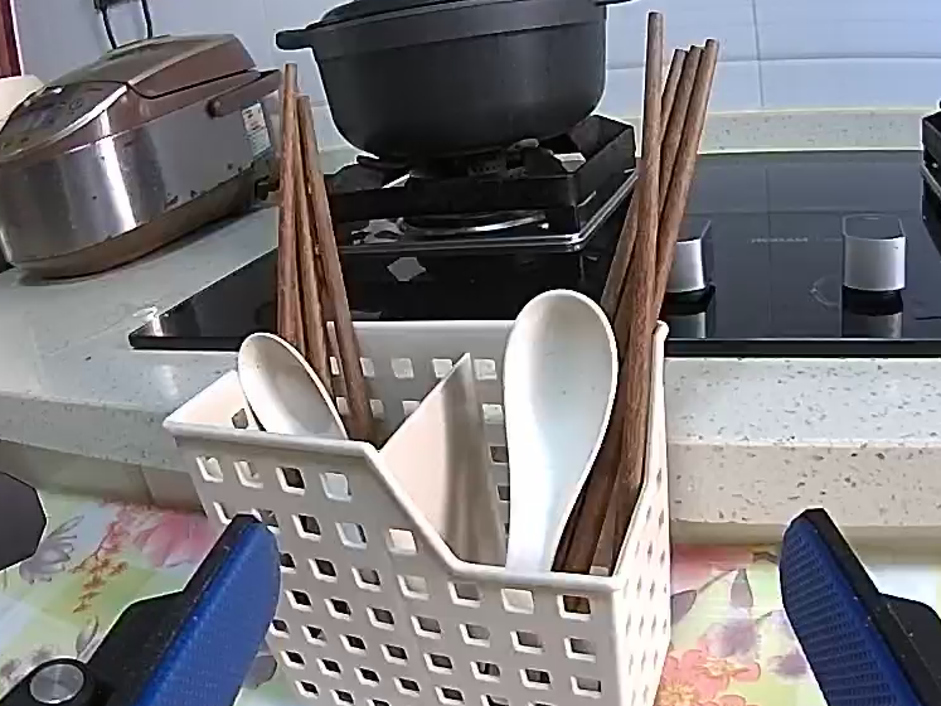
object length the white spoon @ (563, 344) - 0.075 m
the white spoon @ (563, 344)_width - 0.031 m
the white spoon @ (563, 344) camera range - 0.237 m
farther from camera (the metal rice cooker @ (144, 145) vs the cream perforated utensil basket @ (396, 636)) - the metal rice cooker
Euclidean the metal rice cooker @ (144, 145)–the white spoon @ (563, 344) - 0.609 m
